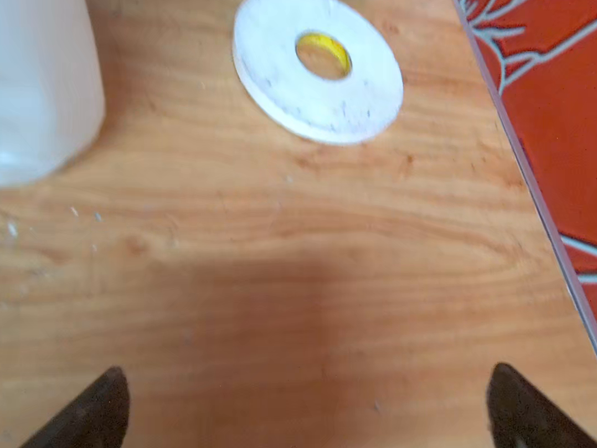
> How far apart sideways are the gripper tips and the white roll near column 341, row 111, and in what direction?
The lateral offset of the white roll near column 341, row 111 from the gripper fingertips is 1.8 centimetres right.
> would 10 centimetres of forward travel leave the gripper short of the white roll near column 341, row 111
Yes
